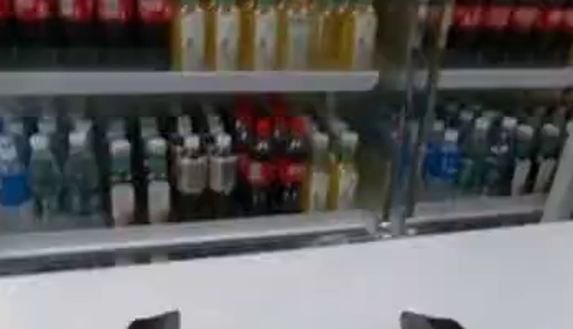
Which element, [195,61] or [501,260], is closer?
[501,260]

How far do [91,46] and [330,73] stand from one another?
0.476 metres

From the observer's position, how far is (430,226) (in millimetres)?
1309

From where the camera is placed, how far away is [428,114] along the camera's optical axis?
1.134 meters

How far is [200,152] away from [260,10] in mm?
312

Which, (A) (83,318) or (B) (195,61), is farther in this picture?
(B) (195,61)

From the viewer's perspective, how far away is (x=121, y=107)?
4.145 ft

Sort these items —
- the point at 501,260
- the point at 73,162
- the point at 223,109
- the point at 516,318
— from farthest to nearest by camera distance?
the point at 223,109
the point at 73,162
the point at 501,260
the point at 516,318

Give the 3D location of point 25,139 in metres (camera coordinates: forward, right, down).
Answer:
(1.082, -0.531, -0.052)

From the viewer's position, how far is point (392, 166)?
1195 millimetres

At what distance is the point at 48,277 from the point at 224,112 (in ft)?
3.209

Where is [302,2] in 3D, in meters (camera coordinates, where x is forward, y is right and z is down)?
(1.099, 0.029, -0.321)

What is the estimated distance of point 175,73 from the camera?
3.410 ft

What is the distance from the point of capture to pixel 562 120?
4.791 ft

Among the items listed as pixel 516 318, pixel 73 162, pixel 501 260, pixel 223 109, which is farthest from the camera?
pixel 223 109

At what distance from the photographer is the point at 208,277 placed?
13.58 inches

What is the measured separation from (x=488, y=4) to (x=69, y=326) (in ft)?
3.895

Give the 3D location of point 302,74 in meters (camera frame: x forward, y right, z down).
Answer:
(1.125, 0.030, -0.182)

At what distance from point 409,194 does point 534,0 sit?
1.719 feet

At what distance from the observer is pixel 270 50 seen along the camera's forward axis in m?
1.110

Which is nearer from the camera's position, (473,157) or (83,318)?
(83,318)

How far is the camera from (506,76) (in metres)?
1.270

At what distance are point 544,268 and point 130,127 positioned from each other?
38.84 inches
